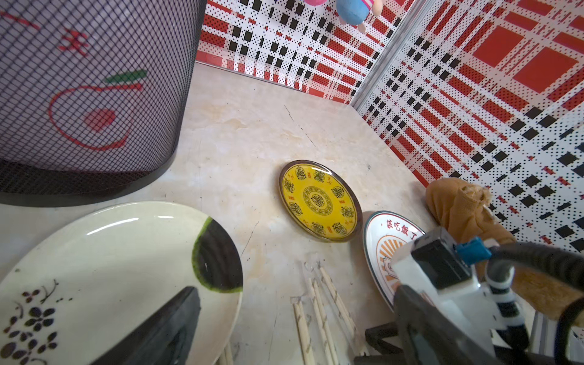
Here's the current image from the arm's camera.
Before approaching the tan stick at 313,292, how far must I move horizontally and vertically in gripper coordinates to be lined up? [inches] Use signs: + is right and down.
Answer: 0.8, 4.9
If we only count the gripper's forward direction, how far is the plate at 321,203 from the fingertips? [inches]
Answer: 8.7
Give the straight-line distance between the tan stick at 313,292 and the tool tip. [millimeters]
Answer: 156
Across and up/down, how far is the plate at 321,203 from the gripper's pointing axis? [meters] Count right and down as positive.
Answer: 0.043, 0.095
